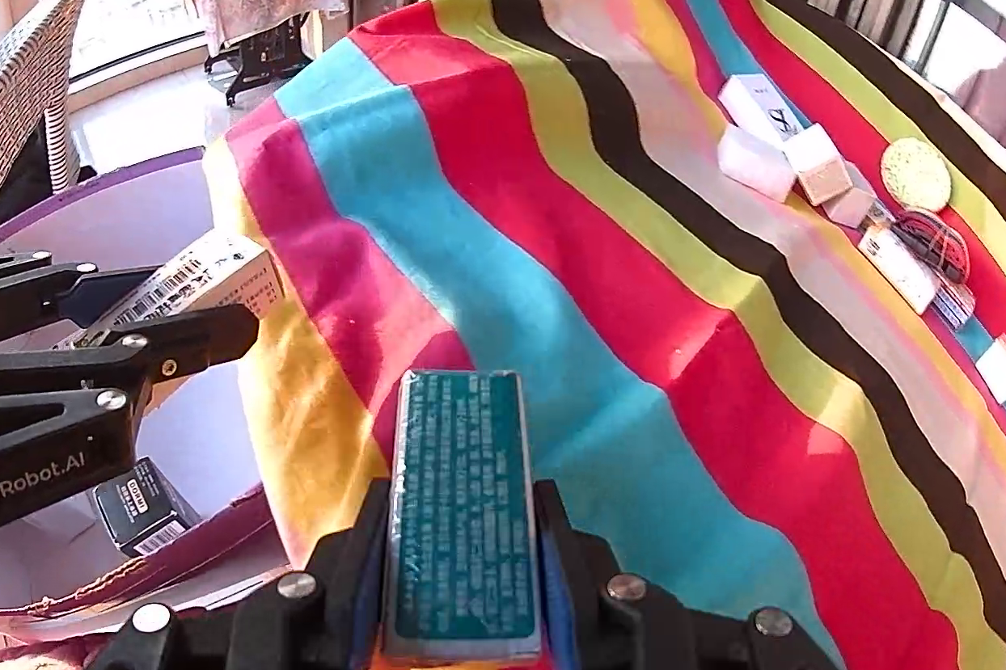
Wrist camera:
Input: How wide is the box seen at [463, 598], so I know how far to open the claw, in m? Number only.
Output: 0.030
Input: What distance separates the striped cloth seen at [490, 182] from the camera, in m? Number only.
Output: 0.258
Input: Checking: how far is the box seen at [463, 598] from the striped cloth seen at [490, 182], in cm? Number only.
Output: 22.4
